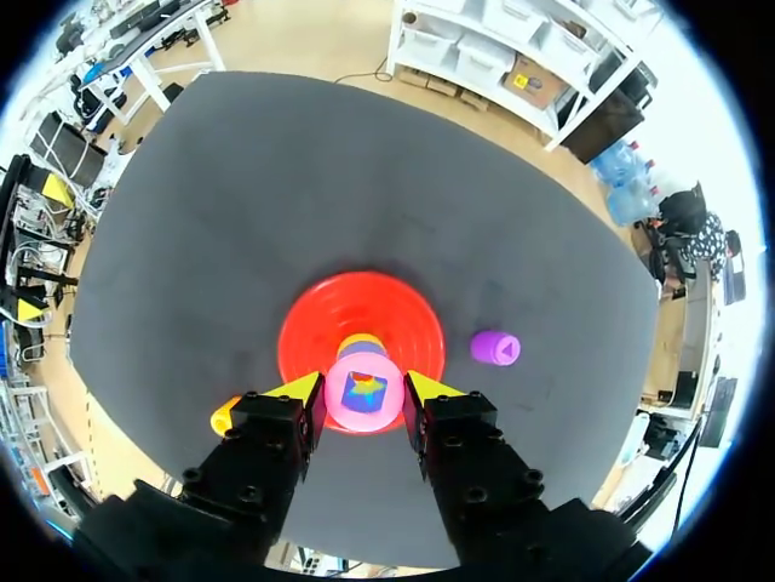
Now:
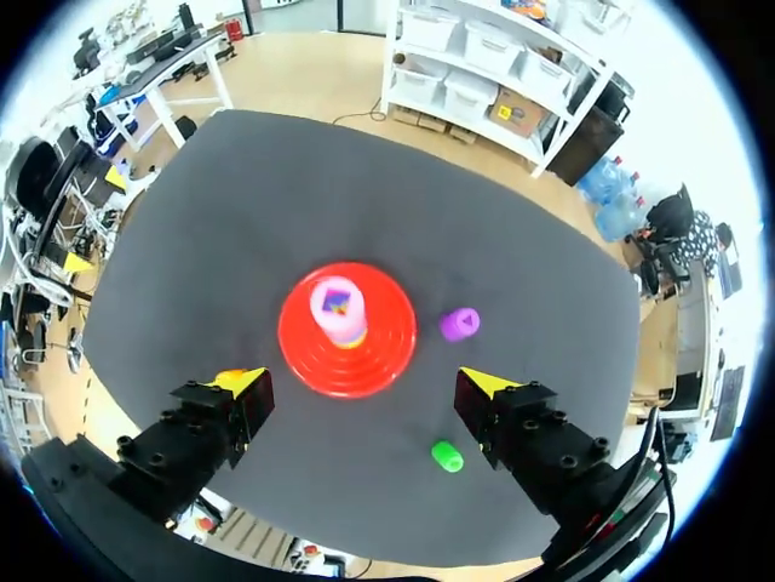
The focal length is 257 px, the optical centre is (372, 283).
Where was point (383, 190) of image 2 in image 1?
[404, 171]
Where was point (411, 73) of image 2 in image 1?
[421, 33]
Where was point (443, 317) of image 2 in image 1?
[475, 336]
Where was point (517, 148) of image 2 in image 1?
[532, 119]
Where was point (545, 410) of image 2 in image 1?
on the gripper
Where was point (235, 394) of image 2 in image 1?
on the gripper
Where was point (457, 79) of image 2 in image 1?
[471, 43]
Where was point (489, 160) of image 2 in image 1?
[502, 129]
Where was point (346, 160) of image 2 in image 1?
[358, 130]
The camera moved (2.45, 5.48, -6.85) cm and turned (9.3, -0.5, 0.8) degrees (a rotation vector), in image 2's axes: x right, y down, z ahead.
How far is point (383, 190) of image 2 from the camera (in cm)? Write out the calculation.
Same point in image 1: (404, 171)
Lens distortion: too large to triangulate
Depth: about 38.9 cm
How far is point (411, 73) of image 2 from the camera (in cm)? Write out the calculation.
Same point in image 1: (421, 33)
Lens distortion: too large to triangulate
Depth: about 107.6 cm
